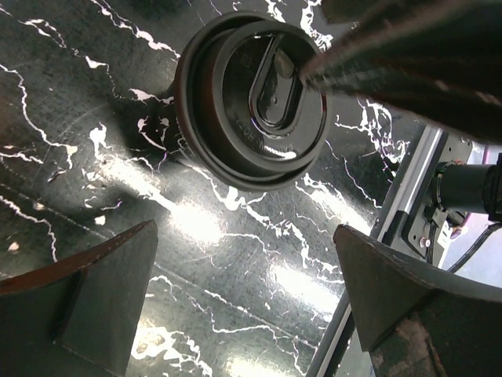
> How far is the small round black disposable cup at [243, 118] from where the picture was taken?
around 0.138 m
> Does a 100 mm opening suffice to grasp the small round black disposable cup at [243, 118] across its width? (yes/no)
yes
